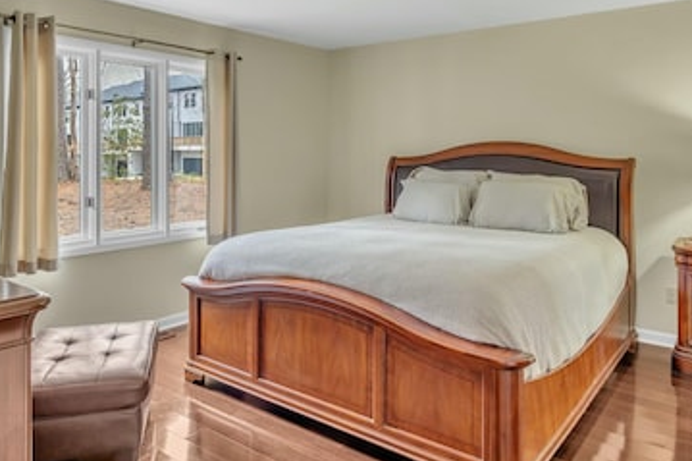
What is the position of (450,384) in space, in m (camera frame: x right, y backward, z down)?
(0.41, -2.22, 0.59)

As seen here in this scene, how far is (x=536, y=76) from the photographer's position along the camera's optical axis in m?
4.05

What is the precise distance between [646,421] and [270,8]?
3345mm

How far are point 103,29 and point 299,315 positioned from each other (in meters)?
2.39

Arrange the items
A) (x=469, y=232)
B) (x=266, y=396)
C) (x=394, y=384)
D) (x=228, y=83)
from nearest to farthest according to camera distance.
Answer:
(x=394, y=384) → (x=266, y=396) → (x=469, y=232) → (x=228, y=83)

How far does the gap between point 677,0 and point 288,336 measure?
3212 mm

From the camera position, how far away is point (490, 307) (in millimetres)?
2088

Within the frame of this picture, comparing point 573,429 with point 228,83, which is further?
point 228,83

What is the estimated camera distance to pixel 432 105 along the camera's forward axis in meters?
4.65

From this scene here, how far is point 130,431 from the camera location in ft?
7.56

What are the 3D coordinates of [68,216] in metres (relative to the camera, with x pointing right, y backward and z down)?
(-1.81, -3.73, -0.10)

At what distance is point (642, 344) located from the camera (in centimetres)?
376

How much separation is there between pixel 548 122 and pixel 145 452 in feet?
10.9

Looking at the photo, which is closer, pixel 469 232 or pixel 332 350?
pixel 332 350

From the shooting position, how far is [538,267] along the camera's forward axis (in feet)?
7.96

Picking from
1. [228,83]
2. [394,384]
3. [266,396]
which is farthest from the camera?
[228,83]

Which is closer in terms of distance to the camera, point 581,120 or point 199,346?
point 199,346

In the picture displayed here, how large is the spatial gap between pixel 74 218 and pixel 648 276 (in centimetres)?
385

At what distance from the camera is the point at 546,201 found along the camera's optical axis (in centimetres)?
344

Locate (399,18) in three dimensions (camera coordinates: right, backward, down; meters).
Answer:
(0.41, -4.05, -1.61)

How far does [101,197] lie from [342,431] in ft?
7.61

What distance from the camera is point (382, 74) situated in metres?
4.95

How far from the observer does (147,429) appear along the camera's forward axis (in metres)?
2.72
